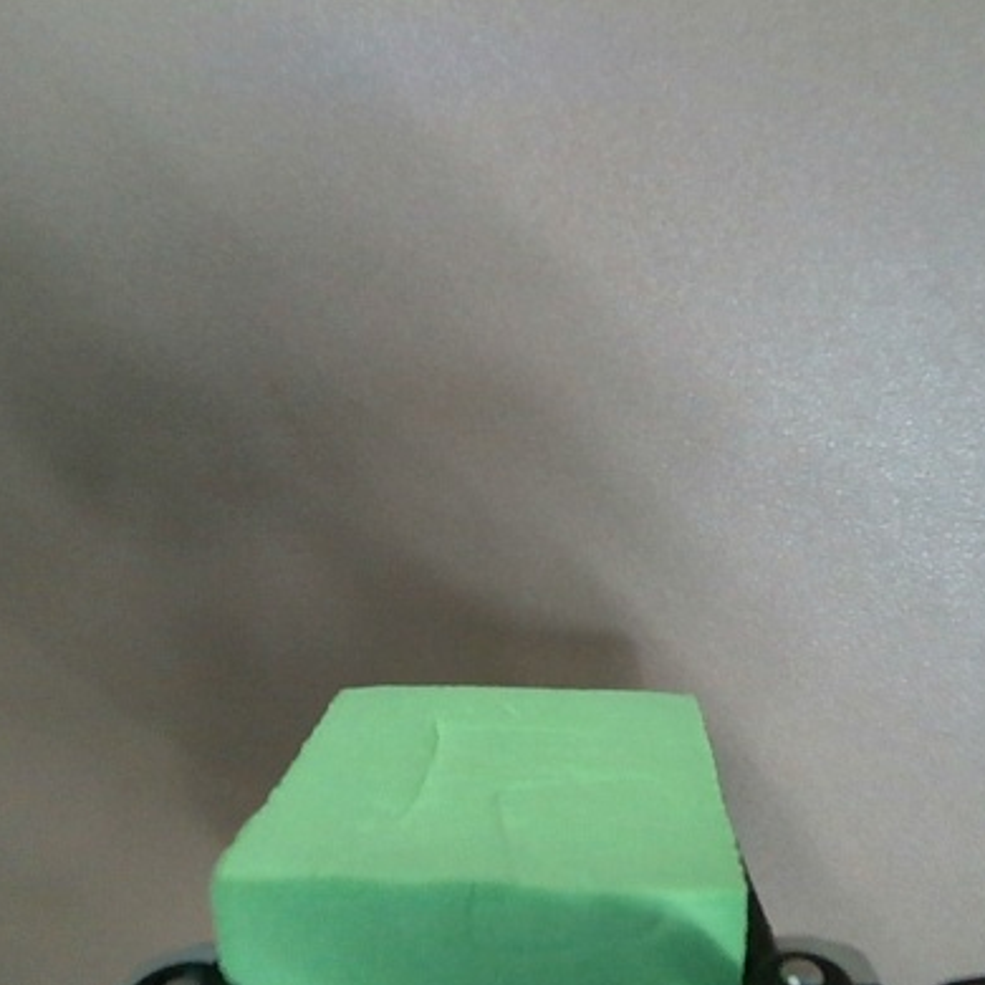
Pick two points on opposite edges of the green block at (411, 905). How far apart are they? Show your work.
Real span: about 5.8 cm
Endpoints: (215, 905), (746, 905)
Span in pixels = 746 - 215 = 531 px
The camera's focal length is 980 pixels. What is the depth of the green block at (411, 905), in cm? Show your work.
Depth = focal length * real span / span in pixels = 980 * 5.8 / 531 = 10.7 cm
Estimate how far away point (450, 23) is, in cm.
17.9
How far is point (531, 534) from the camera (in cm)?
19.2
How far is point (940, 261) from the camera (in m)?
0.18
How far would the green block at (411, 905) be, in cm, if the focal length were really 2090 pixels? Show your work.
Depth = focal length * real span / span in pixels = 2090 * 5.8 / 531 = 22.8 cm
